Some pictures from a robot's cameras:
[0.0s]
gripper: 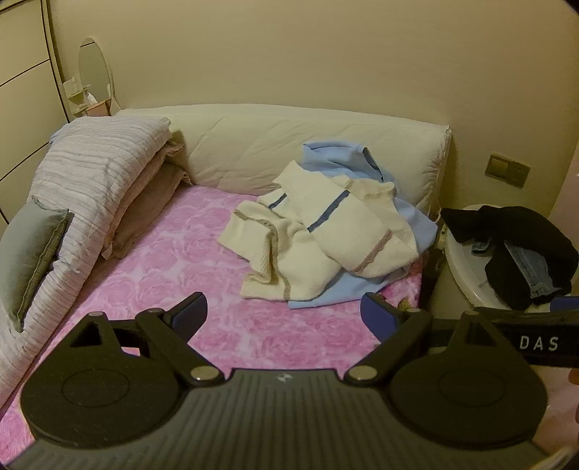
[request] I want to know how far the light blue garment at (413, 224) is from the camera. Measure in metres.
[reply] approx. 0.652 meters
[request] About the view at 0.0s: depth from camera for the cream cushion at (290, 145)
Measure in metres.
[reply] approx. 0.764 meters
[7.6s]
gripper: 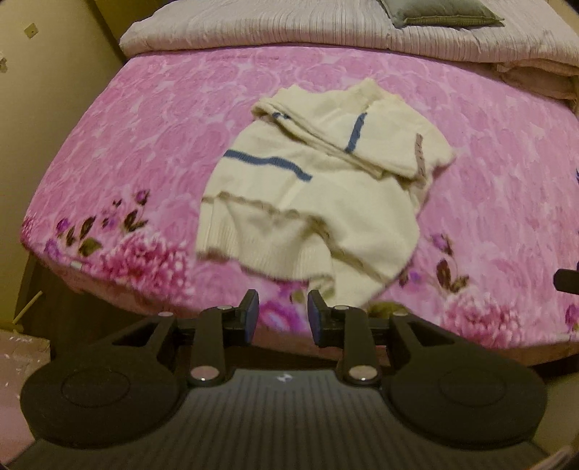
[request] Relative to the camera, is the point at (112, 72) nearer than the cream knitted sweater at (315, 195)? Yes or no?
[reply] no
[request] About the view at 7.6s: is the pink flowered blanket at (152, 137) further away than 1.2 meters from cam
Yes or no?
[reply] no
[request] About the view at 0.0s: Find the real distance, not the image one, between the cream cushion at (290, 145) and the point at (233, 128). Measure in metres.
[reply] approx. 0.209 meters
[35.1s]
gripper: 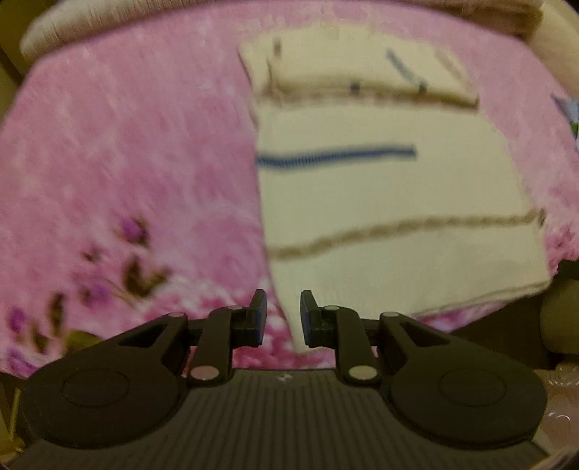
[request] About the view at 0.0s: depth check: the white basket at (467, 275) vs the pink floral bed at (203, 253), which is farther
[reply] the pink floral bed
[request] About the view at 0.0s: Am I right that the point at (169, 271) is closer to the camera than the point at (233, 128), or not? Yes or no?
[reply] yes
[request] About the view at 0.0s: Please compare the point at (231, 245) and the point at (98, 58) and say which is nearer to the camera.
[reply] the point at (231, 245)
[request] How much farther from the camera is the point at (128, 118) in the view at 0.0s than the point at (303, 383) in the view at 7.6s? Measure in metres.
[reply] 0.764 meters
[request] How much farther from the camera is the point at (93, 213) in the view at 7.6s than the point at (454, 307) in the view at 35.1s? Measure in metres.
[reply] 0.247 meters
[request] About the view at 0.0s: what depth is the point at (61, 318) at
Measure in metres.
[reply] approx. 0.574 meters
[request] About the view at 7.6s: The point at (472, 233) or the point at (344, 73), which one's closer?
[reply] the point at (472, 233)
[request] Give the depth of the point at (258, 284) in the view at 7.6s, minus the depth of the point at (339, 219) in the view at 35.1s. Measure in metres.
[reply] 0.124 meters
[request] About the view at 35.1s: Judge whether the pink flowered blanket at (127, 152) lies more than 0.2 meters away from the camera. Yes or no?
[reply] yes
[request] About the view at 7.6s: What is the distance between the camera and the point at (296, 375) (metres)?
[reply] approx. 0.063 meters
